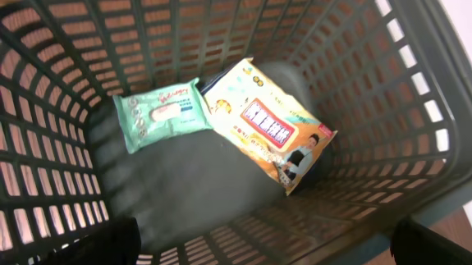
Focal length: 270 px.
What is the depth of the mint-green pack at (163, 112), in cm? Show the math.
Actual size ≈ 12.0 cm
Edges: (120, 125), (202, 101)
Apparent size = √((202 − 120)² + (125 − 101)²) = 85 px
Depth = focal length × actual size ÷ apparent size = 270 × 12.0 ÷ 85 = 38.1 cm
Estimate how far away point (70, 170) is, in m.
0.286
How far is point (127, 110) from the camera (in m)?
0.375
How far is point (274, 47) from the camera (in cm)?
43.8
